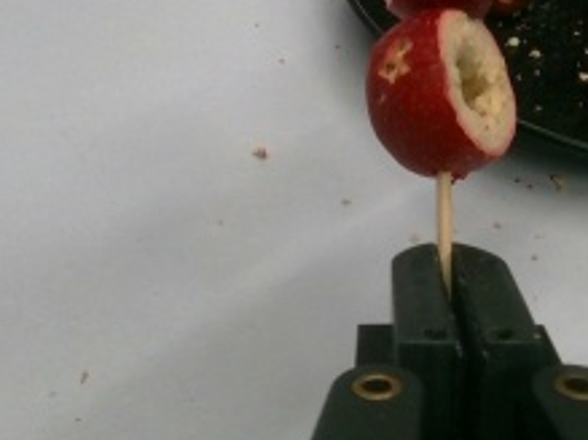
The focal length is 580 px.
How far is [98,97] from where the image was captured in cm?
20.3

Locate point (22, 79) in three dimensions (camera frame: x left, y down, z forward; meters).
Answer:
(0.087, -0.045, 0.207)

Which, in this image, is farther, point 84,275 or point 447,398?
point 84,275

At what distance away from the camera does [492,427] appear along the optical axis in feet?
0.236

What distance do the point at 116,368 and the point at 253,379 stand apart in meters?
0.032

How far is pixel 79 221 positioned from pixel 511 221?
125 mm

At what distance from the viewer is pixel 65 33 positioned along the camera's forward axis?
0.732 ft

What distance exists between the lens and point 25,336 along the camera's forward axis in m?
0.148

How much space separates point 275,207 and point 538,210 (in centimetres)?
8.2

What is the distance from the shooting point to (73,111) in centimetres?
19.8

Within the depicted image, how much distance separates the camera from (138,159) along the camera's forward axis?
0.186 meters

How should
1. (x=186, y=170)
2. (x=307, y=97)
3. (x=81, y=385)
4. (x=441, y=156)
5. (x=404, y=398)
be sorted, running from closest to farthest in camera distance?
(x=404, y=398) → (x=441, y=156) → (x=81, y=385) → (x=186, y=170) → (x=307, y=97)

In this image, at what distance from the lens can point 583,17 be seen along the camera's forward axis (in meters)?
0.230

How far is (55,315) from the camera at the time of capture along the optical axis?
152 millimetres

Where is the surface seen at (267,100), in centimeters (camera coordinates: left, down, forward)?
(0.8, -4.0, 20.4)

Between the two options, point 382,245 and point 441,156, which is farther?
point 382,245

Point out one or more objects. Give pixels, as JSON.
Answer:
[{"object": "thin wooden skewer", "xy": [441, 213]}]

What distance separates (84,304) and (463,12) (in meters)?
0.115
